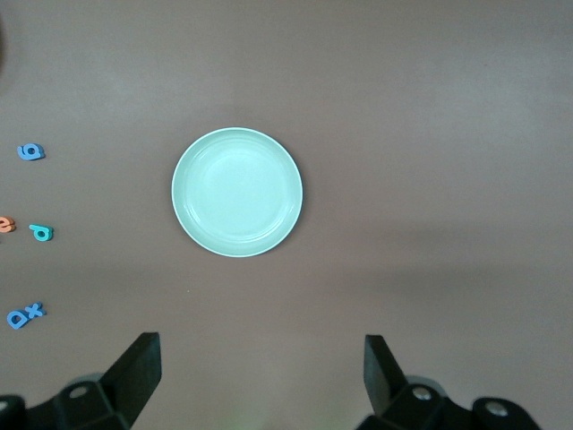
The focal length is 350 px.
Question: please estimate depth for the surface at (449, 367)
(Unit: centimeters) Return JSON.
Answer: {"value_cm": 61.6}

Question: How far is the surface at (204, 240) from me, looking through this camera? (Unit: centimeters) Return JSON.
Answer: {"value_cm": 54.8}

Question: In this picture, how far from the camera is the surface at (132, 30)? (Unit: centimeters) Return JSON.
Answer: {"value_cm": 50.4}

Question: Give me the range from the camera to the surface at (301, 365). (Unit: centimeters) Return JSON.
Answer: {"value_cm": 61.6}

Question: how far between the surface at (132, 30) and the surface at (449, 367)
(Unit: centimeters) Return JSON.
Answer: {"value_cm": 75.9}

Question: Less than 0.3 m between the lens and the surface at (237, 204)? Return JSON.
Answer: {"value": false}

